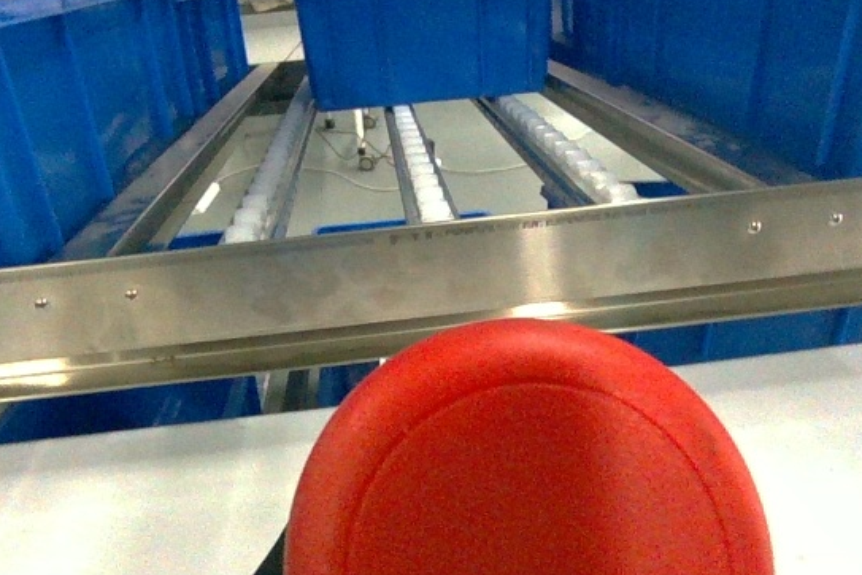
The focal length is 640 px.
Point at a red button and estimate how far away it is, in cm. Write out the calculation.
Position in the image: (529, 491)
Edge pixels: (300, 479), (751, 479)
Size in the image = 751 - 300 = 451 px
Physical size ≈ 4.9 cm
Depth = focal length · physical size / size in the image = 640 · 4.9 / 451 = 7.0 cm
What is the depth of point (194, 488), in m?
0.458
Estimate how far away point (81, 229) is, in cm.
46.0
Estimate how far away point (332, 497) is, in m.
0.067
